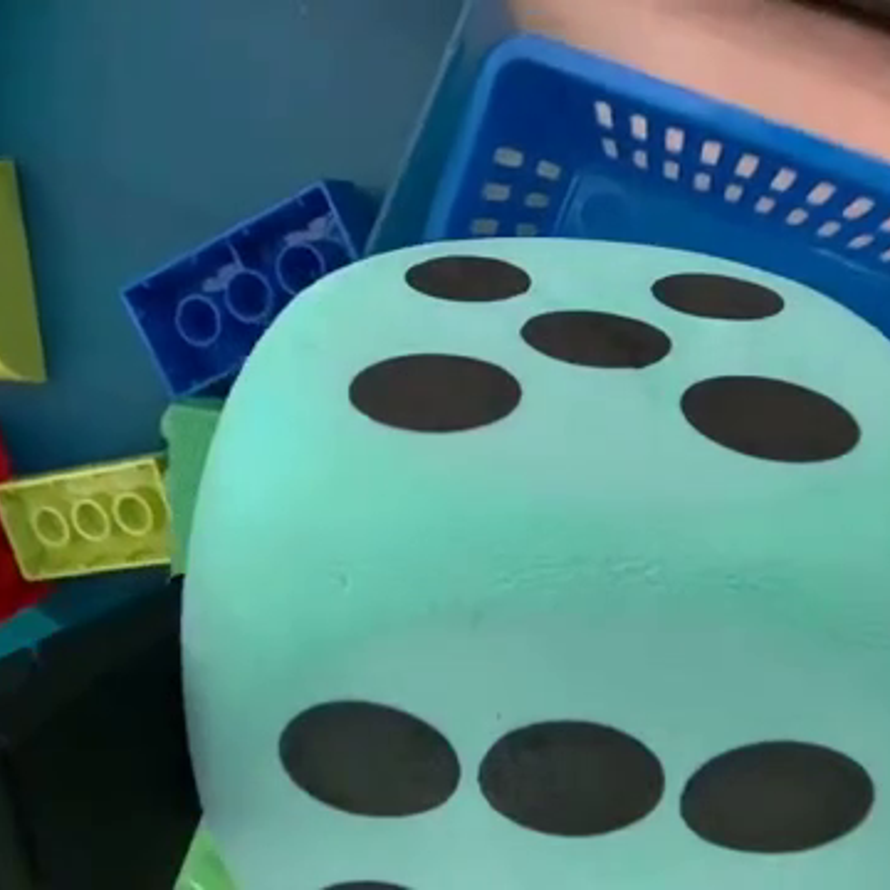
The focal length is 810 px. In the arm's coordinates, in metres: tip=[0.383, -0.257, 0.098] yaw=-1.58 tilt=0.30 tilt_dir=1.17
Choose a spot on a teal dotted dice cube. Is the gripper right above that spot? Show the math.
Teal dotted dice cube: pixel (587, 557)
Going straight down, the gripper lands at: (565, 584)
Error right in the image ~ 0.009 m
Error up in the image ~ 0.019 m
Image right, in the arm's axes = (cos(yaw), sin(yaw)) = (cos(-1.58), sin(-1.58)) = (-0.009, -1.000)
Image up, in the arm's axes = (-sin(yaw), cos(yaw)) = (1.000, -0.009)
Move = error right * image right + error up * image up = 0.009 * (-0.009, -1.000) + 0.019 * (1.000, -0.009) = (0.019, -0.009) m
New position = tip + move = (0.383, -0.257) + (0.019, -0.009) = (0.402, -0.266) m
Distance to move = sqrt(0.019**2 + (-0.009)**2) = 0.021 m
Lined up (within 0.02 m)? 0.021 >= 0.02, so no
